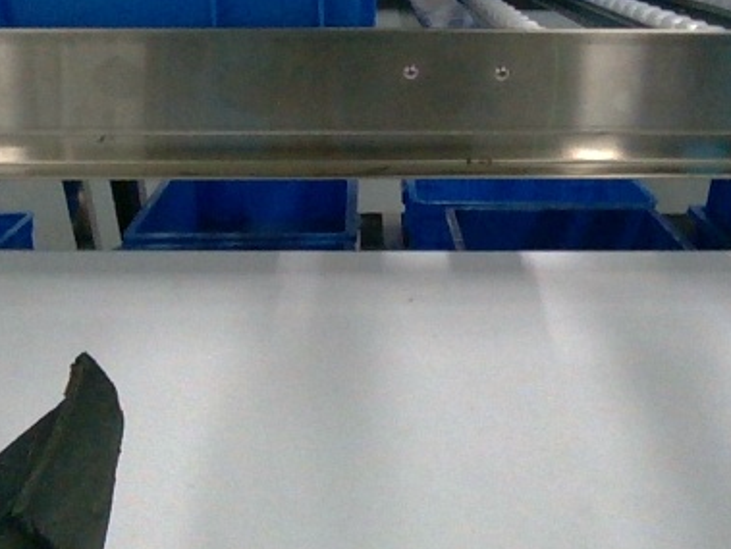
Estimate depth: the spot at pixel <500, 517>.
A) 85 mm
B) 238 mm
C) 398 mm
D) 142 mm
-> C
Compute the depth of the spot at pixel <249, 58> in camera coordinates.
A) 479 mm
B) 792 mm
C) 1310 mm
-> A
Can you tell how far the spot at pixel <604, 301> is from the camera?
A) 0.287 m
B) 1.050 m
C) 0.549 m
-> C
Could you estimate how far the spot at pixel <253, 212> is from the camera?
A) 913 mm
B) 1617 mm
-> B
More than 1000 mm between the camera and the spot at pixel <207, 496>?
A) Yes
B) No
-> B
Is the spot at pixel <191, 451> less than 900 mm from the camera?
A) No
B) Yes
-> B
